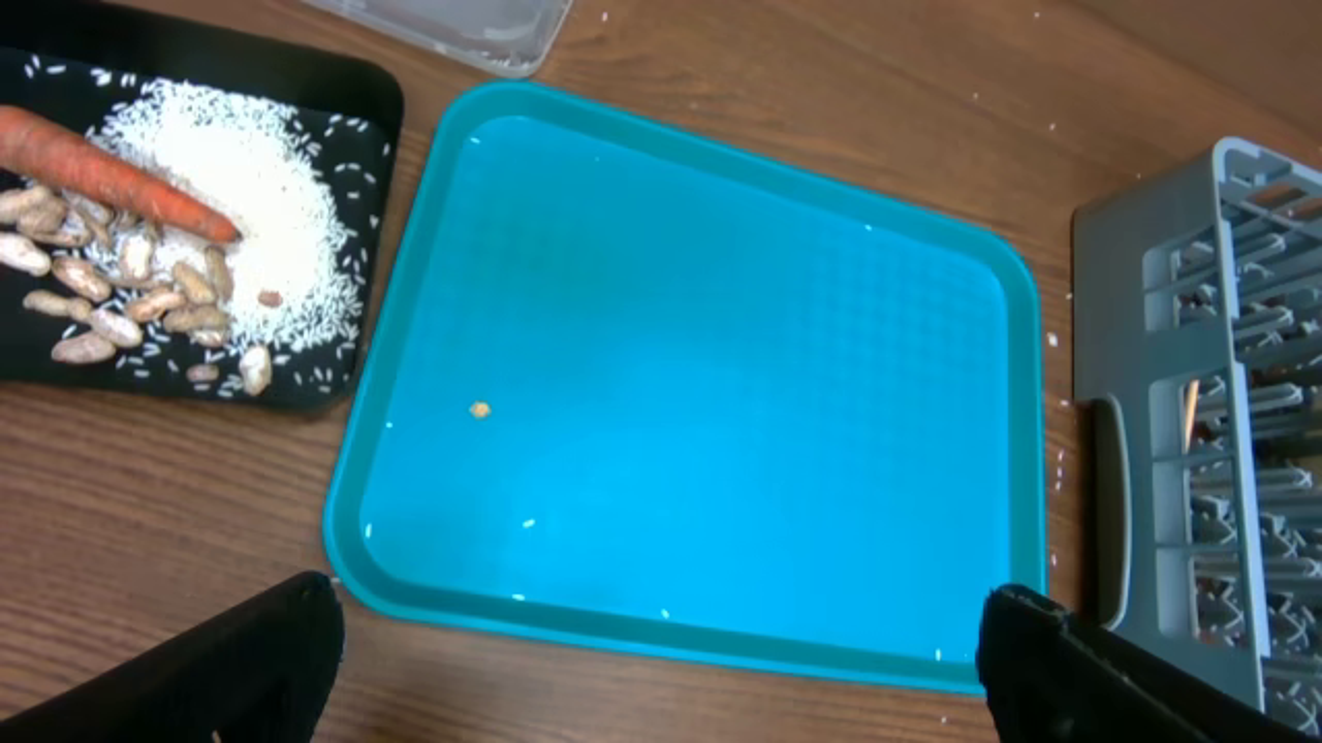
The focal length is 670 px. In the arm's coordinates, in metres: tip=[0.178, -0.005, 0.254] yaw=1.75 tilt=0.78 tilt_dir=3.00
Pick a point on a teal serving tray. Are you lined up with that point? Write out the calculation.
Teal serving tray: pixel (736, 488)
Where the gripper would land if it went straight down: (503, 574)
Gap right in the picture ≈ 0.126 m
Gap up in the picture ≈ 0.048 m
Picture right, in the arm's axes = (cos(yaw), sin(yaw)) = (cos(1.75), sin(1.75)) = (-0.178, 0.984)
Picture up, in the arm's axes = (-sin(yaw), cos(yaw)) = (-0.984, -0.178)
Move = gap right * picture right + gap up * picture up = 0.126 * (-0.178, 0.984) + 0.048 * (-0.984, -0.178) = (-0.070, 0.115) m
New position = tip + move = (0.178, -0.005) + (-0.070, 0.115) = (0.108, 0.110) m
Length of the move = sqrt((-0.070)^2 + 0.115^2) = 0.135 m
Lined up (within 0.02 m)? 0.135 >= 0.02, so no
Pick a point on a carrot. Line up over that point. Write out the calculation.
Carrot: pixel (48, 153)
Where the gripper would land if it went straight down: (503, 574)
Gap right in the picture ≈ -0.214 m
Gap up in the picture ≈ 0.177 m
Picture right, in the arm's axes = (cos(yaw), sin(yaw)) = (cos(1.75), sin(1.75)) = (-0.178, 0.984)
Picture up, in the arm's axes = (-sin(yaw), cos(yaw)) = (-0.984, -0.178)
Move = gap right * picture right + gap up * picture up = -0.214 * (-0.178, 0.984) + 0.177 * (-0.984, -0.178) = (-0.136, -0.242) m
New position = tip + move = (0.178, -0.005) + (-0.136, -0.242) = (0.042, -0.247) m
Length of the move = sqrt((-0.136)^2 + (-0.242)^2) = 0.278 m
Lined up already (within 0.02 m)? 0.278 >= 0.02, so no
